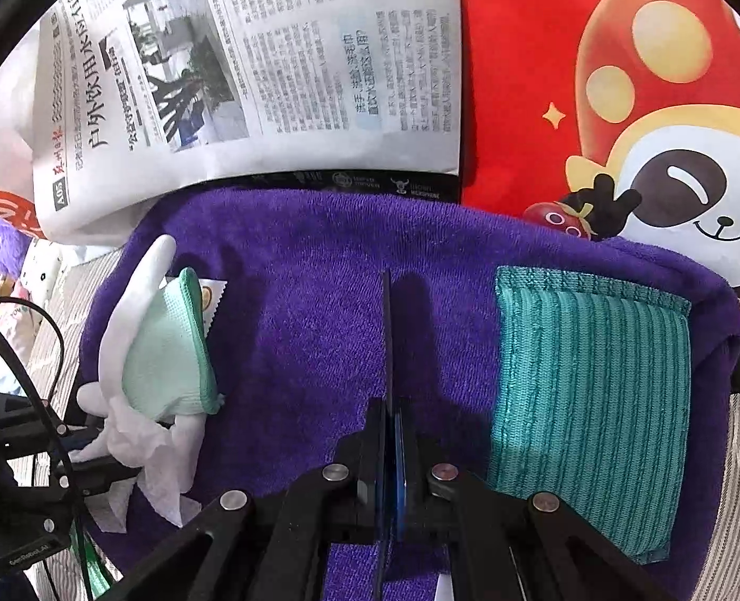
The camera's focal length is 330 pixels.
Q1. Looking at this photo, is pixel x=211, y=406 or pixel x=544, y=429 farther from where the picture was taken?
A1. Pixel x=211, y=406.

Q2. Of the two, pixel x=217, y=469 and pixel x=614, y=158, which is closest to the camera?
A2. Pixel x=614, y=158.

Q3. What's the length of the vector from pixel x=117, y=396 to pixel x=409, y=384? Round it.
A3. ~0.13 meters.

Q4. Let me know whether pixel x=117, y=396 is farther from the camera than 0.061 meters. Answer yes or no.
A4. Yes.

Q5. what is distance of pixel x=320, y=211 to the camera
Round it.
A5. ~0.15 meters.

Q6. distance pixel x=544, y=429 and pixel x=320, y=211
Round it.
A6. ~0.13 meters.

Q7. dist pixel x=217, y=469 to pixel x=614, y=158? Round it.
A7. ~0.21 meters.

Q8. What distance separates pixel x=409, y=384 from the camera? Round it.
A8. ~0.13 meters.

